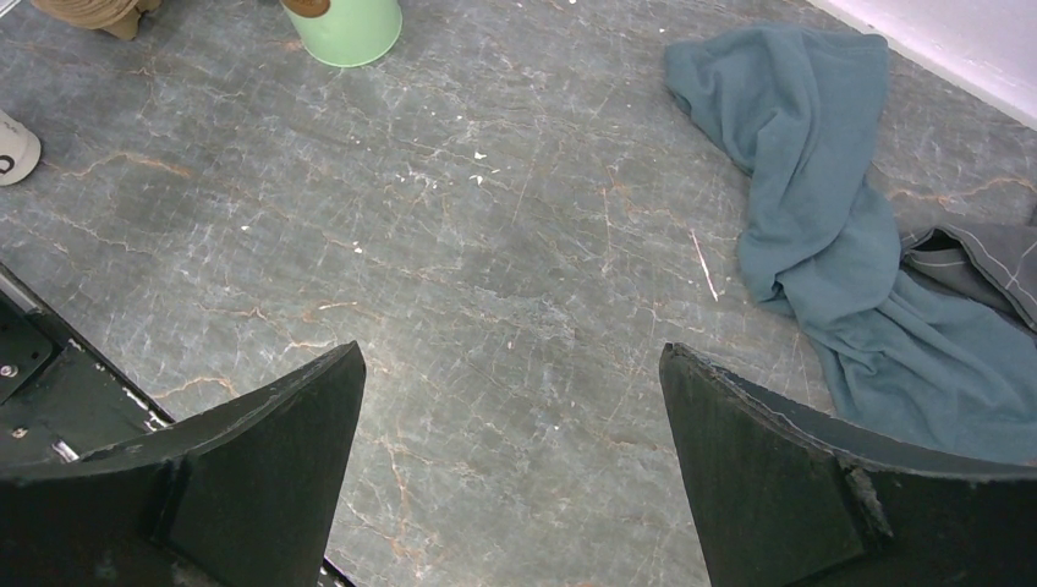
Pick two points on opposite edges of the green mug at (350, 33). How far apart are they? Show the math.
Real size: about 9.4 cm
Edges: (298, 33), (399, 33)
Size in pixels = 399 - 298 = 101 px
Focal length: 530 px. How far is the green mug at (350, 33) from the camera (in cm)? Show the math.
Depth = focal length * real size / size in pixels = 530 * 9.4 / 101 = 49.3 cm
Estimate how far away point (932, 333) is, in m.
0.411
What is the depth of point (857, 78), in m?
0.475
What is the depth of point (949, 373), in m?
0.404
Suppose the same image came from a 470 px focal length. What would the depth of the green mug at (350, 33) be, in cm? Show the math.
Depth = focal length * real size / size in pixels = 470 * 9.4 / 101 = 43.7 cm
